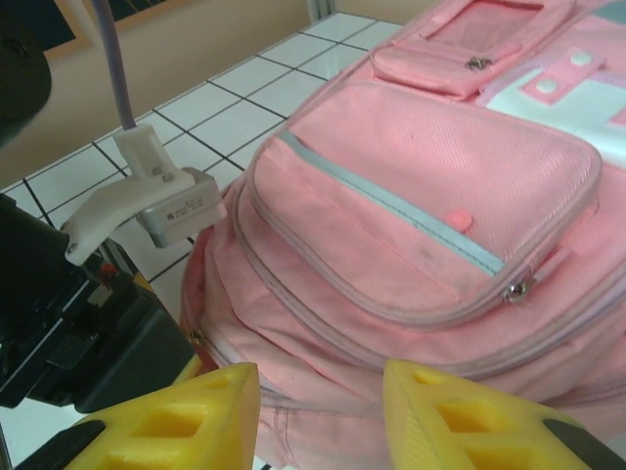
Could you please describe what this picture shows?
A pink backpack with zippered pockets and light blue trim lies on a white tiled surface, with a gripper's two yellow jaws in front of it and dark equipment with a cable on the left.
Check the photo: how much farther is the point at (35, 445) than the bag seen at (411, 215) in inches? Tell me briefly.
2.3in more distance.
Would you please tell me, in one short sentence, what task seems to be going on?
The gripper seems to be approaching or working with a backpack.
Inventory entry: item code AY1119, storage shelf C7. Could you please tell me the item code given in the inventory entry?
The item code is AY1119.
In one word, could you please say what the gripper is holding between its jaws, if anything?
Nothing
